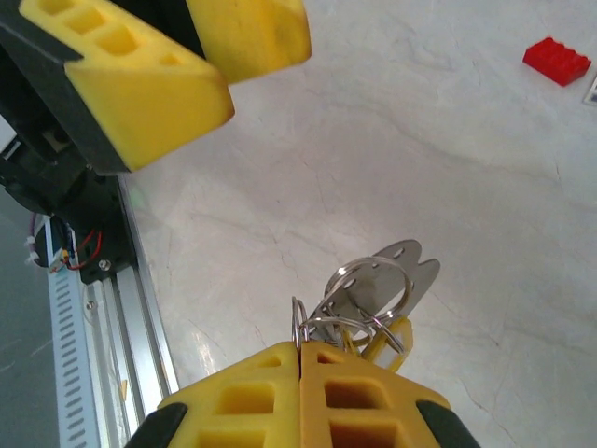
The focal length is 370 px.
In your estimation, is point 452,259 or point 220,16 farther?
point 452,259

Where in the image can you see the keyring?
(317, 320)

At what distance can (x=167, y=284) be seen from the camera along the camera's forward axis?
1.383 ft

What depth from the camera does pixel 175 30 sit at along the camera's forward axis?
15.5 centimetres

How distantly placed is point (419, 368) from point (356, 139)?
0.276m

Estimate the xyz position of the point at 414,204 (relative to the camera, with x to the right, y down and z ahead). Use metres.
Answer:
(0.132, -0.022, 0.400)

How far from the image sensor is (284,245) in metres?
0.412

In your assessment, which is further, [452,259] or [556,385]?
[452,259]

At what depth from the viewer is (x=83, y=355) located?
40.1cm

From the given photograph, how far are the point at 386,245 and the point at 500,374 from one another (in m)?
0.153

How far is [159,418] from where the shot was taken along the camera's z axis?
0.060 meters

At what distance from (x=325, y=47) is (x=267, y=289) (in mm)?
397

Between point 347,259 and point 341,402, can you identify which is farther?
point 347,259

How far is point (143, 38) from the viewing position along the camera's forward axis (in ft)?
0.319

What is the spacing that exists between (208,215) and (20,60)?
0.360 meters

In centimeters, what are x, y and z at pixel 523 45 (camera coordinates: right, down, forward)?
(30.2, -23.7, 47.8)

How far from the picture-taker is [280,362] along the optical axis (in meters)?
0.081

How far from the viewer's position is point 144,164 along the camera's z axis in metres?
0.108
